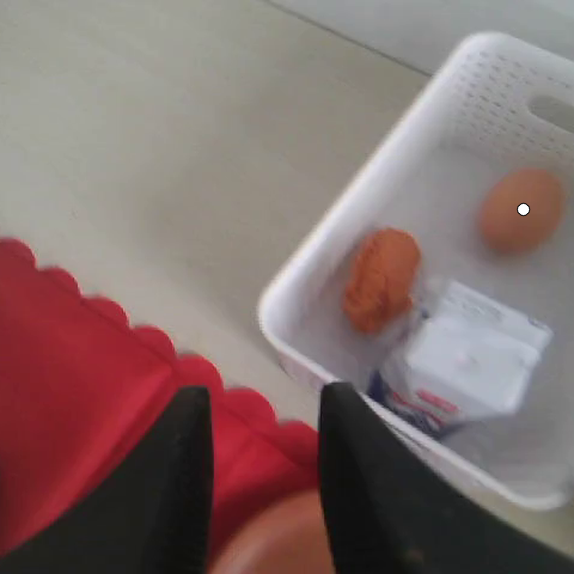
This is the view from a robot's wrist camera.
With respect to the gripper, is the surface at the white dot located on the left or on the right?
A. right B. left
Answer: A
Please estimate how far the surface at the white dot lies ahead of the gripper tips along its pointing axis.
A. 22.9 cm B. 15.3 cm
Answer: A
